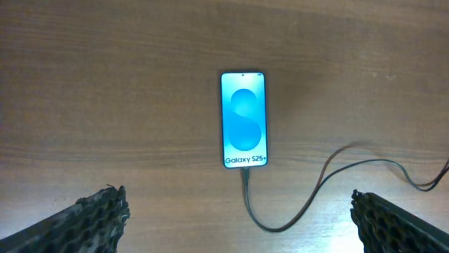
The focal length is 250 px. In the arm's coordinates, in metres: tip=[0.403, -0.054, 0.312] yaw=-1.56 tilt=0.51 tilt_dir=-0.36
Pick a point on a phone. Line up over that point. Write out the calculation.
Phone: at (243, 103)
Going straight down, the gripper lands at: (206, 138)
Offset right in the image: about 0.060 m
Offset up in the image: about 0.058 m
Image right, in the arm's axes = (cos(yaw), sin(yaw)) = (cos(-1.56), sin(-1.56)) = (0.011, -1.000)
Image up, in the arm's axes = (-sin(yaw), cos(yaw)) = (1.000, 0.011)
Move = offset right * image right + offset up * image up = 0.060 * (0.011, -1.000) + 0.058 * (1.000, 0.011) = (0.059, -0.059) m
New position = tip + move = (0.403, -0.054) + (0.059, -0.059) = (0.462, -0.113) m
Distance to move = sqrt(0.059^2 + (-0.059)^2) = 0.083 m
Lined up to begin with (within 0.02 m)? 0.083 >= 0.02, so no
